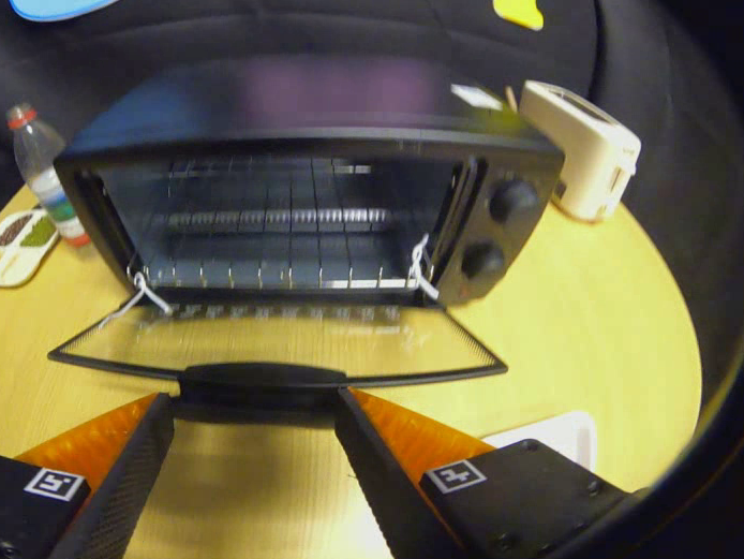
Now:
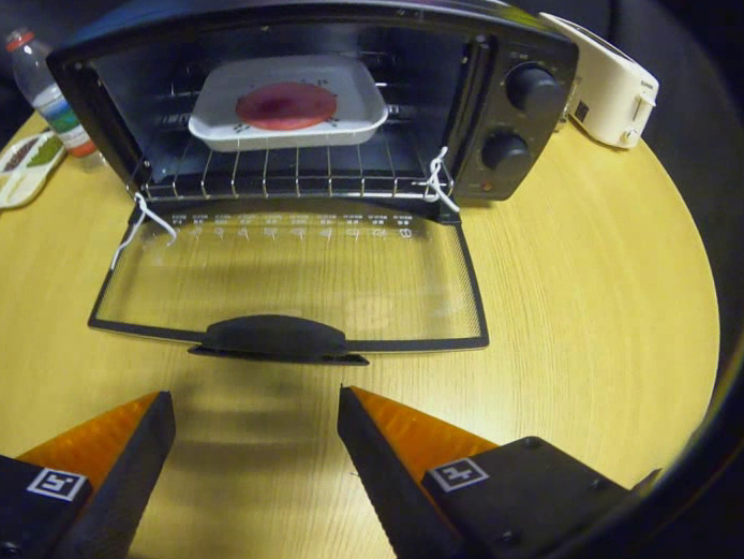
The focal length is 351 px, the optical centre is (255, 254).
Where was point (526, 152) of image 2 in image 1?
[503, 261]
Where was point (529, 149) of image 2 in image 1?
[506, 258]
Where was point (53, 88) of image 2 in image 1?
[51, 175]
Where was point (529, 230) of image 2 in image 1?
[503, 323]
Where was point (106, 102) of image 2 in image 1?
[109, 210]
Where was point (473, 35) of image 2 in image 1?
[463, 159]
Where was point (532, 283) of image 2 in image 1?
[505, 374]
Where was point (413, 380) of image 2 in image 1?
hidden
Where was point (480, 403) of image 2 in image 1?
hidden
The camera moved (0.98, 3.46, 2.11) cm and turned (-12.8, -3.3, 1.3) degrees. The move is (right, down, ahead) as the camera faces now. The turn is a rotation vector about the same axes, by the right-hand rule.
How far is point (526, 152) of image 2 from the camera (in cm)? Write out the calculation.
Match in image 1: (503, 261)
Lens distortion: too large to triangulate
Estimated depth: about 18.3 cm
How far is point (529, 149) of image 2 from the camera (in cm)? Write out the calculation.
Match in image 1: (506, 258)
Lens distortion: too large to triangulate
Estimated depth: about 18.7 cm
